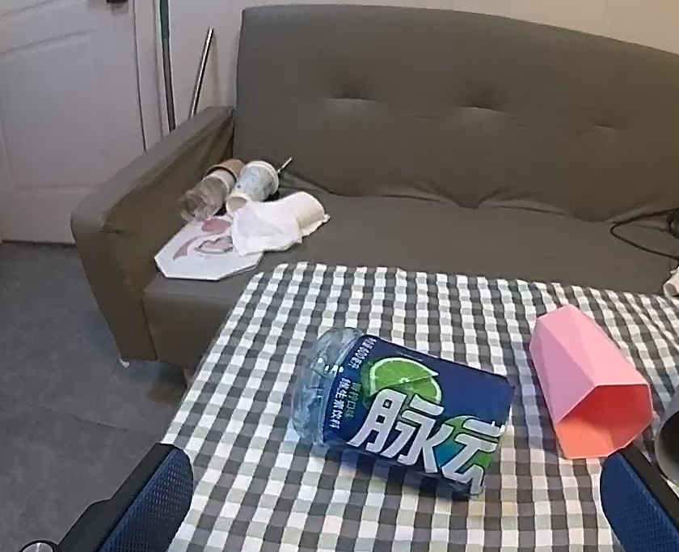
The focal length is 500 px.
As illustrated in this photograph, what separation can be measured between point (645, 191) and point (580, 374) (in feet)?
3.30

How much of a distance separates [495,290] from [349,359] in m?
0.23

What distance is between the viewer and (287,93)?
1.13 metres

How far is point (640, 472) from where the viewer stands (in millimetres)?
84

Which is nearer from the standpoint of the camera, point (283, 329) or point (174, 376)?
point (283, 329)

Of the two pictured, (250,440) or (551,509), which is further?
(250,440)

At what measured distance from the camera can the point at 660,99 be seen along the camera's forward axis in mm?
950

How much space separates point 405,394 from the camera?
237 millimetres

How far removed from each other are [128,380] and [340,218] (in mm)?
616

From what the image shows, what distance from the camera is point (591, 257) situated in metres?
0.92

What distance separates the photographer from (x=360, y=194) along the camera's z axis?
3.835 feet

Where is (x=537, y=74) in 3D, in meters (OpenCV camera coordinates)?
(0.438, -0.466, 1.004)

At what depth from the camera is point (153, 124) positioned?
1.36 meters

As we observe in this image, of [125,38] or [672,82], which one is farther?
[125,38]

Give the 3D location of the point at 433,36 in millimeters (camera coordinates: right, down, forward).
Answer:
(200, -547, 1026)

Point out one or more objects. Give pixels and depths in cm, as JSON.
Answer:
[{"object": "blue bottle", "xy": [406, 410], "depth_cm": 23.5}]

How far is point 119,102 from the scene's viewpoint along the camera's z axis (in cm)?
133.9

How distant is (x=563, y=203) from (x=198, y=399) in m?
1.02
